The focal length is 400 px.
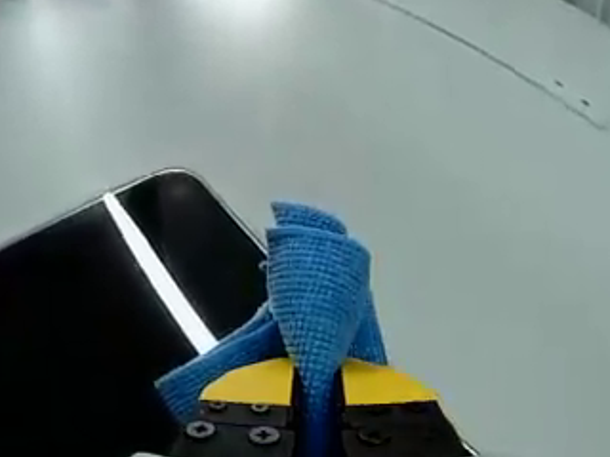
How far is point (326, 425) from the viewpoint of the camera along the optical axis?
89 millimetres

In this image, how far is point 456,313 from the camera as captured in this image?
15.6 cm

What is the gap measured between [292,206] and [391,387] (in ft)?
0.209

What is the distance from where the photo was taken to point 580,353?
14.6 cm

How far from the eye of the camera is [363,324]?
0.115 metres

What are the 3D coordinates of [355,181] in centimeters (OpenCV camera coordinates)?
(2.5, -2.3, 20.0)

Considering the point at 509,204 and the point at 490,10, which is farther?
the point at 490,10

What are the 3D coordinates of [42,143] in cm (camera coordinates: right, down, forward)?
(-15.1, -4.5, 19.2)

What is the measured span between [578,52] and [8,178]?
2.073ft

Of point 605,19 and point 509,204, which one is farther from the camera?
point 605,19

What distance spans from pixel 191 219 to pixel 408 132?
14.0 cm

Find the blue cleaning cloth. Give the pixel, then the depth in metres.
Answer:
(302, 290), 0.106 metres

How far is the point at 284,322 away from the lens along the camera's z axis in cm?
10.5

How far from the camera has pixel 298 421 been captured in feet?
0.281

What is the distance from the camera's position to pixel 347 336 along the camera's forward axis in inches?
4.08

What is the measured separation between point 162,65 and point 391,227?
0.195m

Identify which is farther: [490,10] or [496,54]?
[490,10]

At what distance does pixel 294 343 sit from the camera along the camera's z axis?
0.101 m
